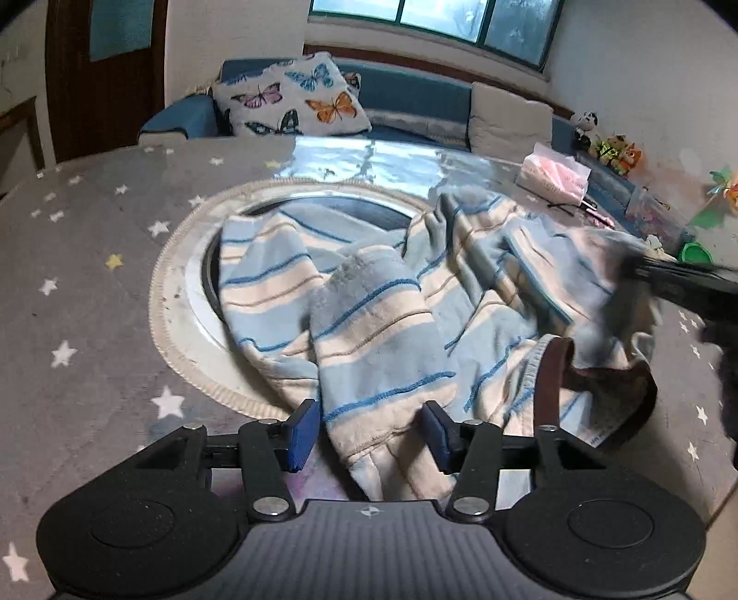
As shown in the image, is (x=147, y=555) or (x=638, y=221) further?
(x=638, y=221)

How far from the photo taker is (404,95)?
5.197 feet

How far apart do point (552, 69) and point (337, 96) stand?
2.275 m

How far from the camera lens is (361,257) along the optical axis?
210mm

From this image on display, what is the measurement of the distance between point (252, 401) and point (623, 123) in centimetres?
271.6

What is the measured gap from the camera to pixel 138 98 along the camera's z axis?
1.385 meters

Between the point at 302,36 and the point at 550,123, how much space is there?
156.8cm

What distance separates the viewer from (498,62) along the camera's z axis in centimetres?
203.5

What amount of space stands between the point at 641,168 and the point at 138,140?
271.4 centimetres

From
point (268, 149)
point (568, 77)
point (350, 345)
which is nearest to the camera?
point (350, 345)

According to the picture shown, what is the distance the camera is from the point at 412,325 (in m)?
0.187

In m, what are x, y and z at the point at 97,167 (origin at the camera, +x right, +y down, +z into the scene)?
(-0.447, -0.258, 0.380)

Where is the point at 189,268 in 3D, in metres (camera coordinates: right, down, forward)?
(-0.155, -0.049, 0.261)

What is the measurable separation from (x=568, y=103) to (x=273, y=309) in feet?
10.034

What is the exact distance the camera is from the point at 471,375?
7.69 inches

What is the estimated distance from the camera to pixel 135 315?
217 mm

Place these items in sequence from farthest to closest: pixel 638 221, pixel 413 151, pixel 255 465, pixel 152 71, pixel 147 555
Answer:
pixel 638 221
pixel 152 71
pixel 413 151
pixel 255 465
pixel 147 555

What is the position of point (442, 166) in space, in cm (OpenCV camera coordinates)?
(11.7, -26.1, 51.5)

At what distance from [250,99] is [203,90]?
31.7cm

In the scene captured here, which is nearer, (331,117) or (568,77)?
(331,117)

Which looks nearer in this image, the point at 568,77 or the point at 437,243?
the point at 437,243

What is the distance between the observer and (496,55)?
2.034 metres

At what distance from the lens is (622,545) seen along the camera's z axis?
40 mm
